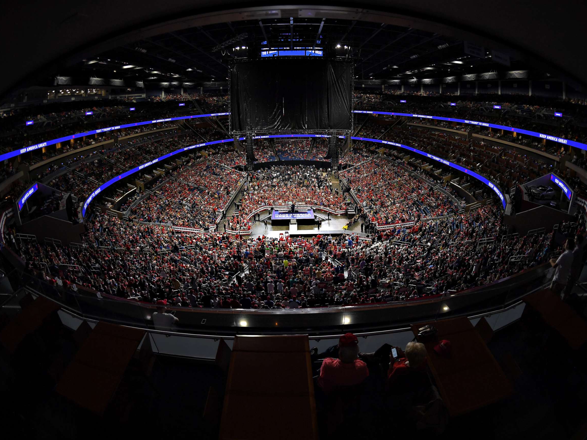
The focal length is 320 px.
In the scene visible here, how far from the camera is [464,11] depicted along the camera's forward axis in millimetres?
2599

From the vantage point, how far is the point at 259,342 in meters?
3.26

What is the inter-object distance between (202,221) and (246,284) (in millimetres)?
16979

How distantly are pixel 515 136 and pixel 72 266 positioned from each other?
110ft

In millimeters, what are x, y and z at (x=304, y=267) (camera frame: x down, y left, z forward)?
(2327, -568, 15389)

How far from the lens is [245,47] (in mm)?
20141

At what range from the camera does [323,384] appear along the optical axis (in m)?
3.09

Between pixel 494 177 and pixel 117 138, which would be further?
pixel 117 138

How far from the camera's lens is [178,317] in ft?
14.5

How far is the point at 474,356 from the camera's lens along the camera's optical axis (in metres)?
3.16

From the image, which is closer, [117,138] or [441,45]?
[441,45]

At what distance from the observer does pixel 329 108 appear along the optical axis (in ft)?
55.5

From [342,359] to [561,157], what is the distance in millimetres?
24585

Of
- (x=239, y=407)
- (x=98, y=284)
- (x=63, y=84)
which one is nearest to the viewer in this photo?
(x=239, y=407)

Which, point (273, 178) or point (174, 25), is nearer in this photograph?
point (174, 25)

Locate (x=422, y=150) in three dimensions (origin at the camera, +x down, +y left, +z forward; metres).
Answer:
(-8.11, -14.92, 35.98)

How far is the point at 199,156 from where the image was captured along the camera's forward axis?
43.0 m

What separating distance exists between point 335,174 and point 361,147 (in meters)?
11.1

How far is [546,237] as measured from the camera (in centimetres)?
1252

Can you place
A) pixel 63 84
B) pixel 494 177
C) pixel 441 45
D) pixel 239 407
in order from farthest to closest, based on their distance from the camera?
1. pixel 63 84
2. pixel 494 177
3. pixel 441 45
4. pixel 239 407

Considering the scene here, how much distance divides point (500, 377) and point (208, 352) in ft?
11.1

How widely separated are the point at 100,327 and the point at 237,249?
50.2ft

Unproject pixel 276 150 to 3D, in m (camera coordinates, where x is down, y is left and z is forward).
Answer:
(-9.90, 2.37, 45.22)
